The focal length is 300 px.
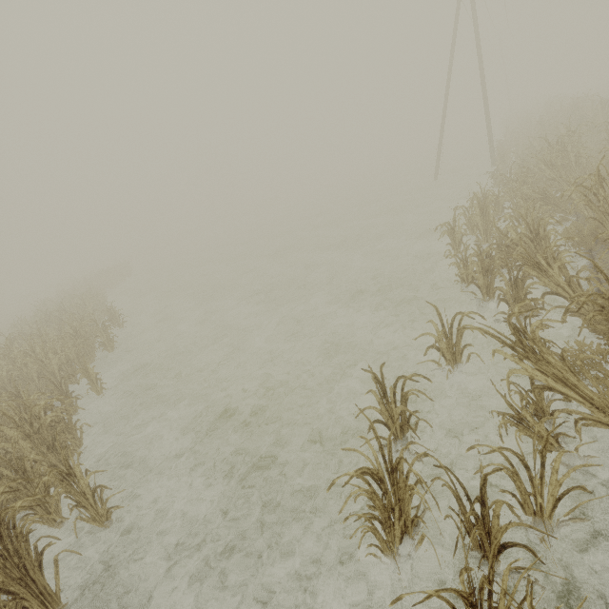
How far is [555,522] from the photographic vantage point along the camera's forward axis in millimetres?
3215

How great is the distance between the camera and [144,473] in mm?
5660

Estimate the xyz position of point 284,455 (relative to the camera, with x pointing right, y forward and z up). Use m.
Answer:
(-0.35, 5.19, -2.57)

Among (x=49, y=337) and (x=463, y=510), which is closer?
(x=463, y=510)

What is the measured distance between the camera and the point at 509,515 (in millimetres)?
3418

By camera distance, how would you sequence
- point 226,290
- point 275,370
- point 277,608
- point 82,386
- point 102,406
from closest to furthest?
1. point 277,608
2. point 275,370
3. point 102,406
4. point 82,386
5. point 226,290

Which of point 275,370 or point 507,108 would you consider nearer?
point 275,370

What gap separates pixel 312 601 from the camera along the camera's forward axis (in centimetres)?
325

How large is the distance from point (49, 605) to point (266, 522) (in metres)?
2.62

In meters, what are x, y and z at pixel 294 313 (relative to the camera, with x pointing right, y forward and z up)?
(-0.35, 10.69, -0.32)

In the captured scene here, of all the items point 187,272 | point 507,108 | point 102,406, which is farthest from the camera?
point 507,108

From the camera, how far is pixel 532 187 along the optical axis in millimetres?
10109

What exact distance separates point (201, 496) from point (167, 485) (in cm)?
81

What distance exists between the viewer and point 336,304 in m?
10.2

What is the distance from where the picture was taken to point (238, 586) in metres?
3.55

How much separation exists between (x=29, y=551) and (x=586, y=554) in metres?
5.81

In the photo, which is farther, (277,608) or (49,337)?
(49,337)

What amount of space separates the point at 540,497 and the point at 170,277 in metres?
27.9

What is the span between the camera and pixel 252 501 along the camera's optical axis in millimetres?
4520

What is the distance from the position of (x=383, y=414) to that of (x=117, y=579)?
13.5 ft

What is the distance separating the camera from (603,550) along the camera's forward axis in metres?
2.82
